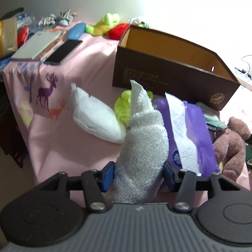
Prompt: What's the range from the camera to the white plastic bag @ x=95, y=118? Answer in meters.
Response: Roughly 0.224 meters from the viewpoint.

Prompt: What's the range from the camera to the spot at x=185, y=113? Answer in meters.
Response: Roughly 0.225 meters from the viewpoint.

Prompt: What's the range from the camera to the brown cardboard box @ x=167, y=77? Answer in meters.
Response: Roughly 0.298 meters from the viewpoint.

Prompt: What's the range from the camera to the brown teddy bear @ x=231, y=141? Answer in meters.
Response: Roughly 0.247 meters from the viewpoint.

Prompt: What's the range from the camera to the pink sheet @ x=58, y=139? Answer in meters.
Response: Roughly 0.250 meters from the viewpoint.

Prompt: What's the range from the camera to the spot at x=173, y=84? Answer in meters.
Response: Roughly 0.311 meters from the viewpoint.

